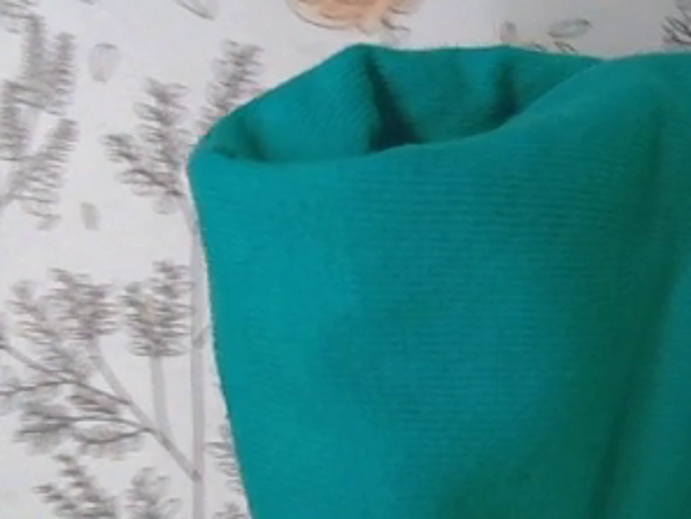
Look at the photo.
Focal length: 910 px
How far back from the lens is point [161, 273], in cm? No need to be exact. Write numbers in words.
=> Eighteen centimetres.
Point [38, 468] or point [485, 282], which one's closer?
=> Point [485, 282].
Taking 30 centimetres as the threshold, is point [80, 208] beyond it from the camera? True or false?
=> False.
How far is point [96, 3] from me, looking through this camera, in cm? No need to be exact. Write numbers in words.
=> Eighteen centimetres.
Would you say point [378, 489] is behind point [603, 33], depth-wise, from the camera's view? True or false?
=> False.
